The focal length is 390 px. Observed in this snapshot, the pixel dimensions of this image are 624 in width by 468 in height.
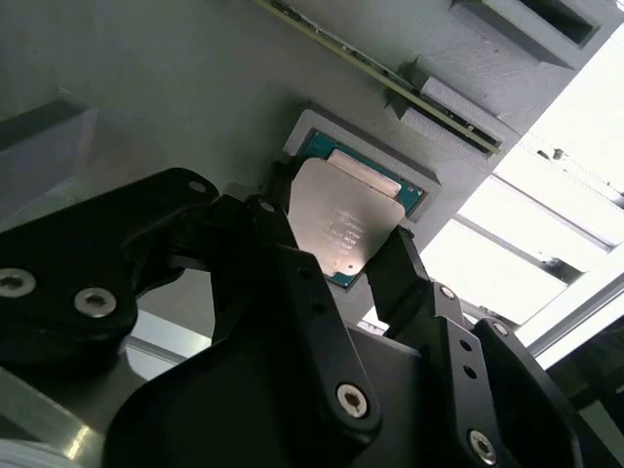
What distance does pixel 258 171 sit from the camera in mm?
153

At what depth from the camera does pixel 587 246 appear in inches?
6.76

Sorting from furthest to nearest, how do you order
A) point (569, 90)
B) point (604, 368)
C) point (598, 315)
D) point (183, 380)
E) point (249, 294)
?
point (604, 368) > point (598, 315) > point (569, 90) > point (249, 294) > point (183, 380)

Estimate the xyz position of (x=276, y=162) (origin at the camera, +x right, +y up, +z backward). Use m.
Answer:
(-0.013, 0.026, -0.144)

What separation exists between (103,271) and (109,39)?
0.102 m

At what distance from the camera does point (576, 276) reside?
18.1cm

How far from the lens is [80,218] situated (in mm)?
75

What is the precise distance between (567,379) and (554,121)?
1658 millimetres

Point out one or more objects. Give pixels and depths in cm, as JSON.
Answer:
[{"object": "cpu", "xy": [342, 217], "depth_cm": 14.3}]

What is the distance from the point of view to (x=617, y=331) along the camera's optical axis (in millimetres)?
1261

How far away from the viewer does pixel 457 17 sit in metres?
0.121

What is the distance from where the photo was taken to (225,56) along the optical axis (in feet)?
0.431

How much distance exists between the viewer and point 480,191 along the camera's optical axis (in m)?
0.160

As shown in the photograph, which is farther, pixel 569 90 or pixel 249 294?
pixel 569 90

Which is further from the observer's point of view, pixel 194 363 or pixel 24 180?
pixel 24 180

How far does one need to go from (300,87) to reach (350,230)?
55 millimetres

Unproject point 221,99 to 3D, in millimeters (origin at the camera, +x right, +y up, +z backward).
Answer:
(-32, 48, -139)

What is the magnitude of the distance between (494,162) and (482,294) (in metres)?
0.073
